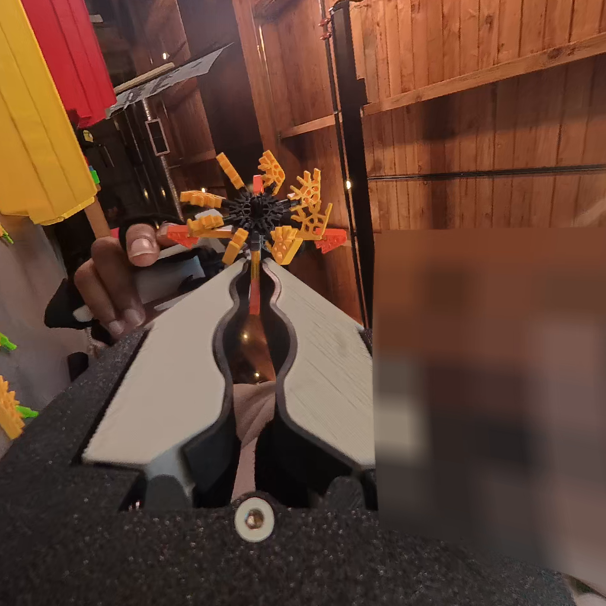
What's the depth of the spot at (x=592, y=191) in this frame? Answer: 93.1 in.
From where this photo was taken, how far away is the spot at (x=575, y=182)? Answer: 94.9 in.
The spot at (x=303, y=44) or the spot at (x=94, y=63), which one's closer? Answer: The spot at (x=94, y=63).
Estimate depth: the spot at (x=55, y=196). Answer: 14.2 in.
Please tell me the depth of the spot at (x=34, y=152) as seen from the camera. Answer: 13.6 in.
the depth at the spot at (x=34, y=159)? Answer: 13.6 in.
